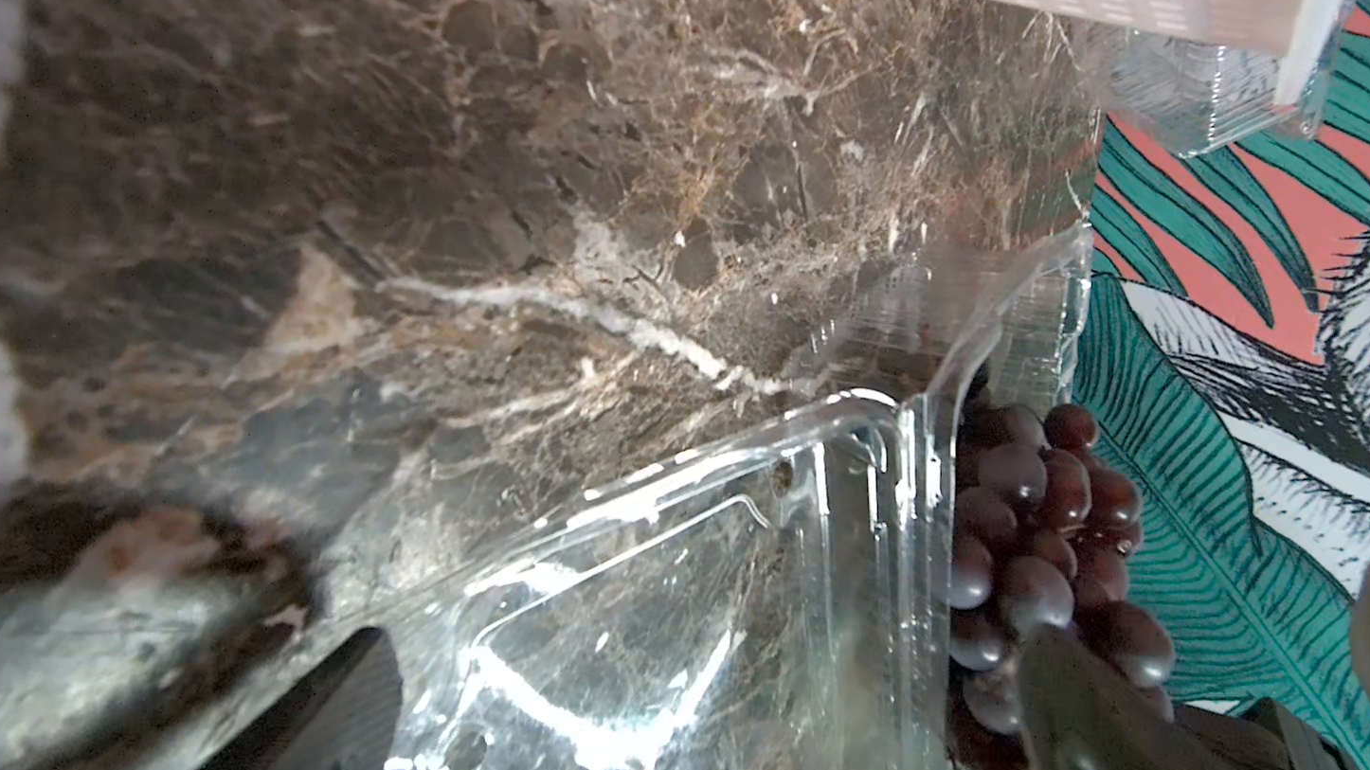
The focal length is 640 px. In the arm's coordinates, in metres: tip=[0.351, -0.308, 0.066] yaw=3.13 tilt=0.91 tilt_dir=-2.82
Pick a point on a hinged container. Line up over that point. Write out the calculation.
Hinged container: pixel (643, 533)
Going straight down, the gripper lands at: (507, 537)
Error right in the picture ≈ 0.037 m
Error up in the picture ≈ -0.017 m
Picture right, in the arm's axes = (cos(yaw), sin(yaw)) = (cos(3.13), sin(3.13)) = (-1.000, 0.012)
Picture up, in the arm's axes = (-sin(yaw), cos(yaw)) = (-0.012, -1.000)
Move = error right × picture right + error up × picture up = 0.037 × (-1.000, 0.012) + (-0.017) × (-0.012, -1.000) = (-0.037, 0.017) m
New position = tip + move = (0.351, -0.308) + (-0.037, 0.017) = (0.314, -0.291) m
Distance to move = √((-0.037)² + 0.017²) = 0.041 m
Lined up already (within 0.02 m)? 0.041 ≥ 0.02, so no
